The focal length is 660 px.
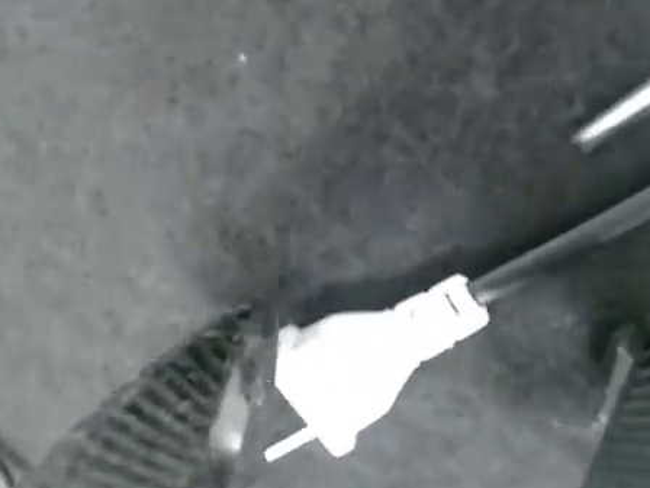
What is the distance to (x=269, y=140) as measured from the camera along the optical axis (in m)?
0.11

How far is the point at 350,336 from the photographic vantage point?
12.2cm

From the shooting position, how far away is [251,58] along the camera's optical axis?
107 millimetres

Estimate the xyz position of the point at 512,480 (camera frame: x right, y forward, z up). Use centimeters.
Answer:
(3.8, 13.4, -4.7)

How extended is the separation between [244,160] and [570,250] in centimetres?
5.7

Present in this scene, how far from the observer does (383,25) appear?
3.95 inches

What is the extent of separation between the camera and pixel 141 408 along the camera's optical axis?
0.317 ft

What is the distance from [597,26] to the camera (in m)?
0.09

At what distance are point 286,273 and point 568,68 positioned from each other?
0.06 meters

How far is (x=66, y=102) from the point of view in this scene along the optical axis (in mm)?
118

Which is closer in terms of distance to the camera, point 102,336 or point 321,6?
point 321,6

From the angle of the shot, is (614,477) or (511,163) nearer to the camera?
(614,477)

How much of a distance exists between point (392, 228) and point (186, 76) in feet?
0.14

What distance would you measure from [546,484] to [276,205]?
3.03 inches

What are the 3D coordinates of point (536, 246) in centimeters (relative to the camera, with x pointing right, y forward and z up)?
(3.5, 11.1, 0.0)

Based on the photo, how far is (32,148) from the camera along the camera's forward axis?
124mm

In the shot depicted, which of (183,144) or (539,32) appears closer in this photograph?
(539,32)
